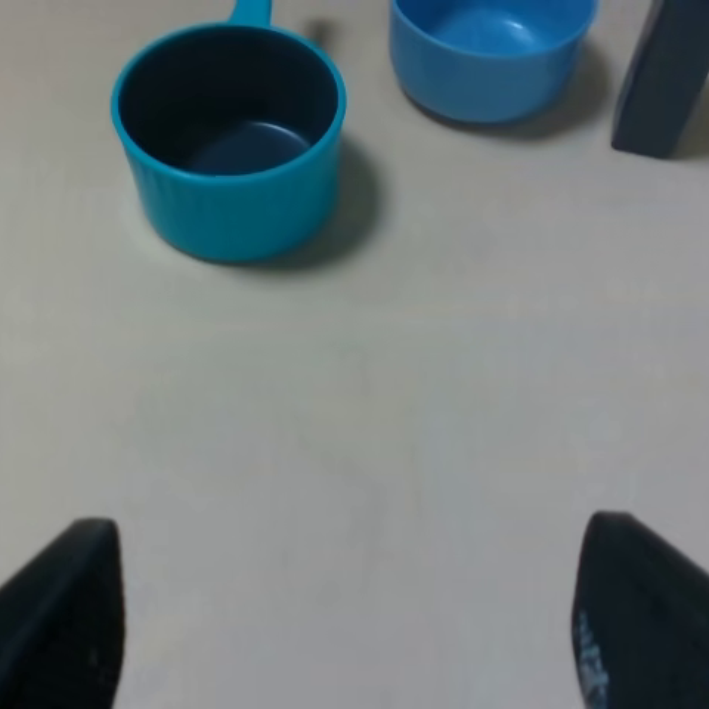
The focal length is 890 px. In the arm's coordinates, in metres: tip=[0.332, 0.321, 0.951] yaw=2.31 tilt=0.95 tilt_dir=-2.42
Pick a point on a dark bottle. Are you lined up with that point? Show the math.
Dark bottle: pixel (675, 71)
Going straight down, the gripper lands: below the picture
Error right in the picture ~ 0.176 m
Error up in the picture ~ 0.305 m
Picture right, in the arm's axes = (cos(yaw), sin(yaw)) = (cos(2.31), sin(2.31)) = (-0.674, 0.739)
Picture up, in the arm's axes = (-sin(yaw), cos(yaw)) = (-0.739, -0.674)
Move = error right * picture right + error up * picture up = 0.176 * (-0.674, 0.739) + 0.305 * (-0.739, -0.674) = (-0.344, -0.076) m
Target = tip + move = (0.332, 0.321) + (-0.344, -0.076) = (-0.012, 0.245) m
Length of the move = sqrt((-0.344)**2 + (-0.076)**2) = 0.352 m
Lined up (within 0.02 m)? 0.352 >= 0.02, so no
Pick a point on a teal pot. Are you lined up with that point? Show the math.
Teal pot: pixel (231, 141)
Going straight down, the gripper lands: below the picture
Error right in the picture ~ -0.042 m
Error up in the picture ~ 0.321 m
Picture right, in the arm's axes = (cos(yaw), sin(yaw)) = (cos(2.31), sin(2.31)) = (-0.674, 0.739)
Picture up, in the arm's axes = (-sin(yaw), cos(yaw)) = (-0.739, -0.674)
Move = error right * picture right + error up * picture up = -0.042 * (-0.674, 0.739) + 0.321 * (-0.739, -0.674) = (-0.209, -0.247) m
Target = tip + move = (0.332, 0.321) + (-0.209, -0.247) = (0.123, 0.074) m
Length of the move = sqrt((-0.209)**2 + (-0.247)**2) = 0.324 m
Lined up (within 0.02 m)? 0.324 >= 0.02, so no
